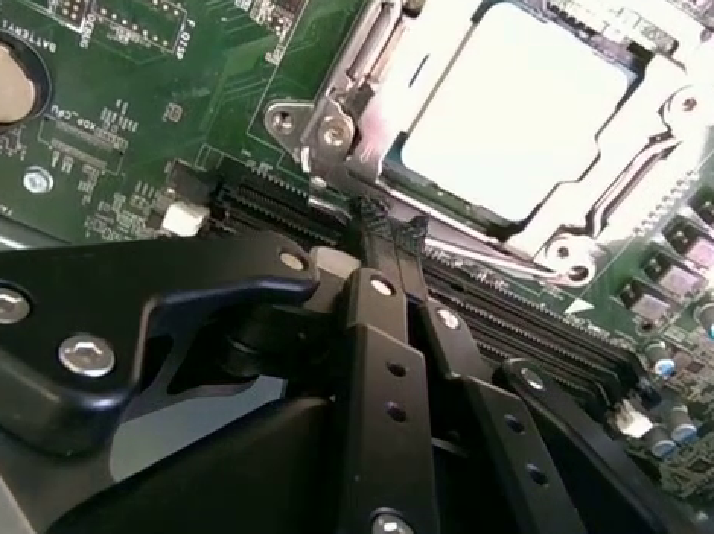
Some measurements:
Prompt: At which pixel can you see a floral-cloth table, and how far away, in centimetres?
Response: No floral-cloth table in view, so I can't say.

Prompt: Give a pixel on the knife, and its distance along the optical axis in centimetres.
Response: I don't see a knife.

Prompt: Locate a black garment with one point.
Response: There isn't a black garment in this view.

